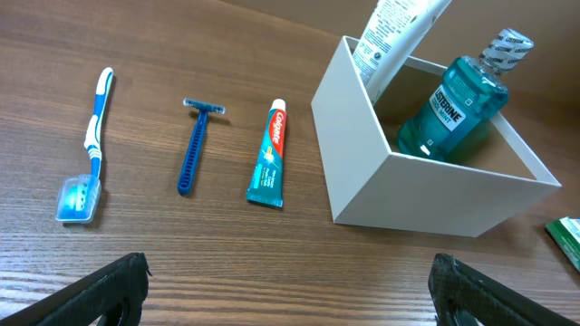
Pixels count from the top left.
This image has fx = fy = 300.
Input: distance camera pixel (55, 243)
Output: Around 0.200 m.
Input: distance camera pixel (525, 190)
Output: Around 0.264 m.
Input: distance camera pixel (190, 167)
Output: Around 0.265 m.
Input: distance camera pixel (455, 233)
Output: Around 0.325 m.
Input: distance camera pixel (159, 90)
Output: Around 0.330 m.
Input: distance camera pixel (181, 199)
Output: Around 0.251 m.
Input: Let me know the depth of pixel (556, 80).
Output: Around 0.745 m.
